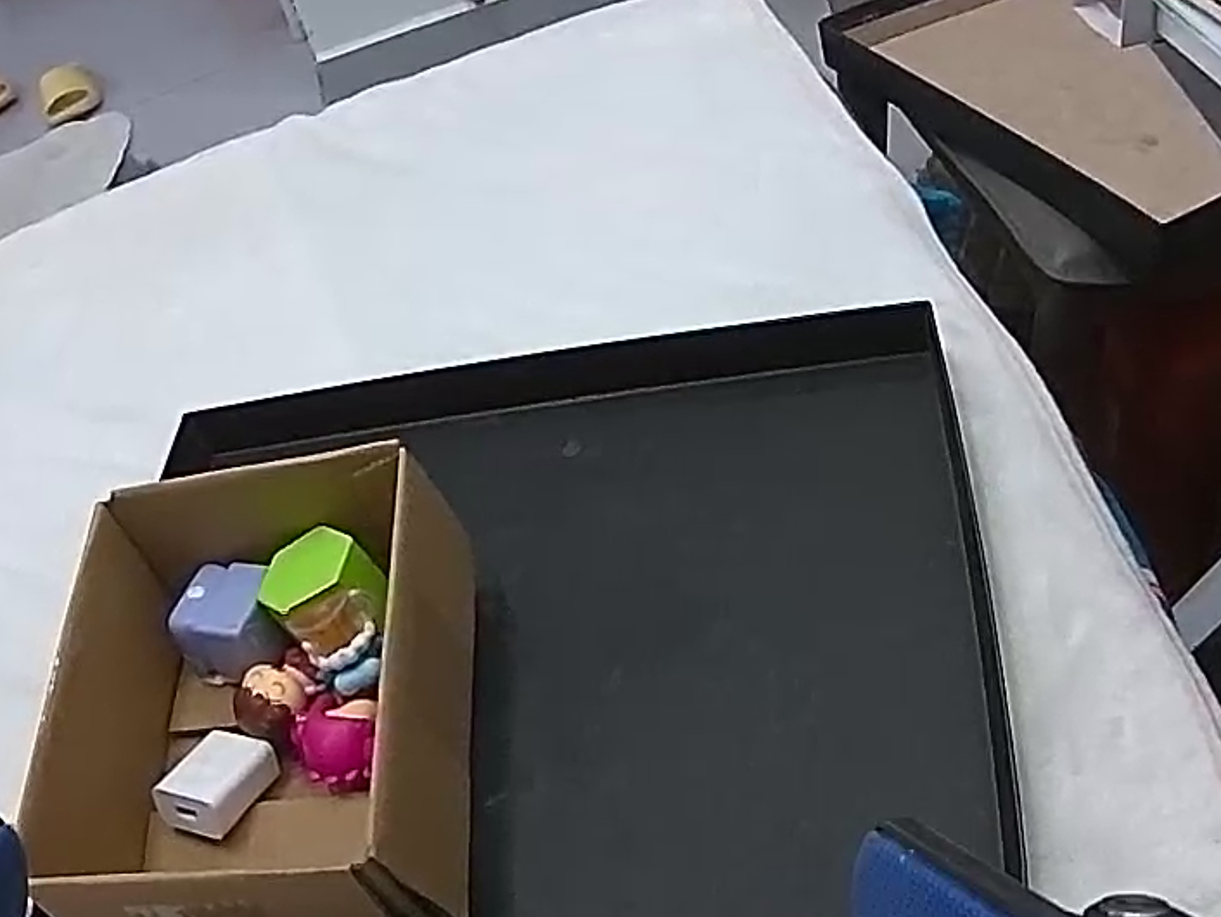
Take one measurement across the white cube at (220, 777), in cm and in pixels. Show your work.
Real span ≈ 5.1 cm
Opposite edges: (170, 830), (258, 738)
Span in pixels = sqrt((258 - 170)^2 + (830 - 738)^2) = 127 px
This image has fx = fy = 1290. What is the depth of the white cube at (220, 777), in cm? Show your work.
Distance from the camera = focal length * real span / span in pixels = 1290 * 5.1 / 127 = 51.8 cm
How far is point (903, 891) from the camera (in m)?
0.11
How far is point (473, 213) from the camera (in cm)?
75.9
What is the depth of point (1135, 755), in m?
0.41
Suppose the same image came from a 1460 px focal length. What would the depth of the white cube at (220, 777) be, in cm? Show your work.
Distance from the camera = focal length * real span / span in pixels = 1460 * 5.1 / 127 = 58.6 cm
